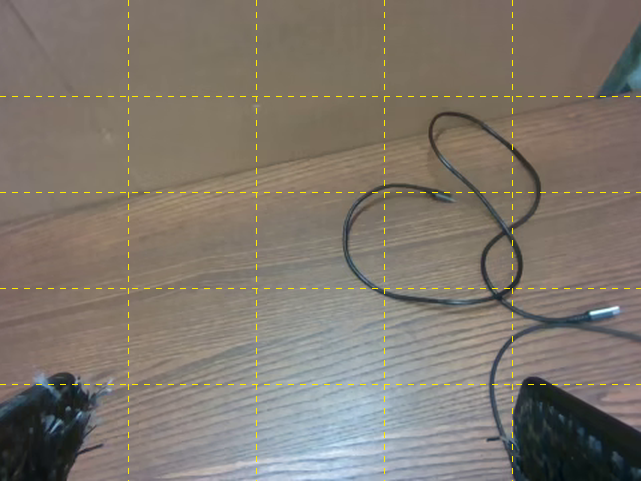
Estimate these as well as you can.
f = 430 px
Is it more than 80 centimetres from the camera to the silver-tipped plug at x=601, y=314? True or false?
False.
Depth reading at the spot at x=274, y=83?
51.1 centimetres.
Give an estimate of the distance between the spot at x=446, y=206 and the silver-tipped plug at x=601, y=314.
20.6 centimetres.
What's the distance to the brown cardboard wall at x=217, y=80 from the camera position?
49.4 centimetres.
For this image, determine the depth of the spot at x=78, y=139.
52.6 centimetres.
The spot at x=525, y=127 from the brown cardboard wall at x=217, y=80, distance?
42.3 centimetres.
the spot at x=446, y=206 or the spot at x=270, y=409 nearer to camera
The spot at x=270, y=409.
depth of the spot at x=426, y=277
51.3 centimetres.
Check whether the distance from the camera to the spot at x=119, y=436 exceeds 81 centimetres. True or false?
False.
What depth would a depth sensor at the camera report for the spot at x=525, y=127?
61.2 centimetres.
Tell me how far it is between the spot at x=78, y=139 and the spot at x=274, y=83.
25.5 centimetres.
